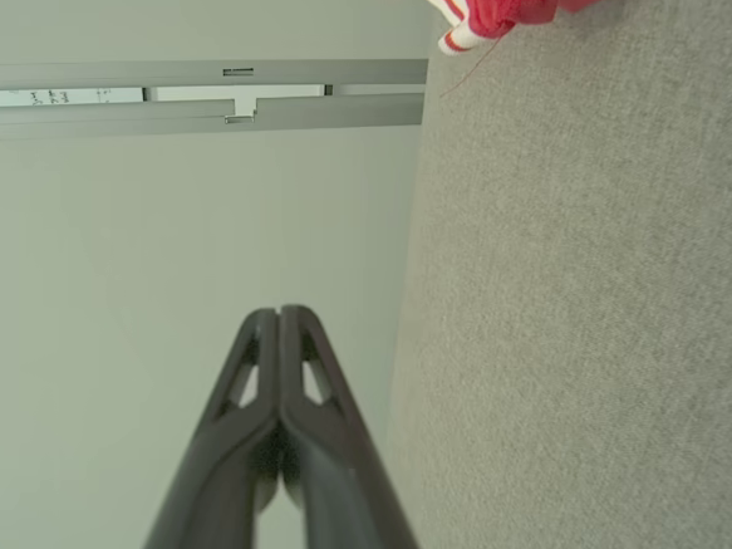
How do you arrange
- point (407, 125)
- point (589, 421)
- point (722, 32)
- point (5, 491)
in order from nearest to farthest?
point (722, 32), point (589, 421), point (407, 125), point (5, 491)

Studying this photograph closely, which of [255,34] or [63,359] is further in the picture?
[63,359]

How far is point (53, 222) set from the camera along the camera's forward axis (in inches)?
28.09

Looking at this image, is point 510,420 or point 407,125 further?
point 407,125

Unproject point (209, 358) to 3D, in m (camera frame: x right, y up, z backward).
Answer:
(-0.221, -0.120, -0.858)

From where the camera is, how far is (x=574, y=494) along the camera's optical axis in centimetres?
24.7

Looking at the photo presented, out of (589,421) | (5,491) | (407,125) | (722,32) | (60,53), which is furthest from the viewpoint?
(5,491)

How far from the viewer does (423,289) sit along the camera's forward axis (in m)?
0.417

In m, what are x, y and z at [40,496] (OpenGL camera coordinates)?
(-0.514, -0.356, -0.917)

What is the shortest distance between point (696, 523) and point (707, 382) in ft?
0.136

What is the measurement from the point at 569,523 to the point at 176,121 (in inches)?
23.65

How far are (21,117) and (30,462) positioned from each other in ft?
1.770

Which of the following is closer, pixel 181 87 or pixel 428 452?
pixel 428 452

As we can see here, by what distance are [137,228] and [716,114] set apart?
679mm

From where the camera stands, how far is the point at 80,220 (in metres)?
0.722

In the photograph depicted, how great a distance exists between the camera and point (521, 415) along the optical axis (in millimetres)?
284

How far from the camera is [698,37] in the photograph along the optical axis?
18.3 centimetres

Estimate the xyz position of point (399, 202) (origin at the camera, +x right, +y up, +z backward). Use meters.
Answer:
(0.042, 0.092, -0.813)

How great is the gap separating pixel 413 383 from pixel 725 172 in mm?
296

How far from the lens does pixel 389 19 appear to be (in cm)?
70.7

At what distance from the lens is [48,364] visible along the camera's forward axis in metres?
0.806

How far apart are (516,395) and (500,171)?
0.100m

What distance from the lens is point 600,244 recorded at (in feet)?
0.747
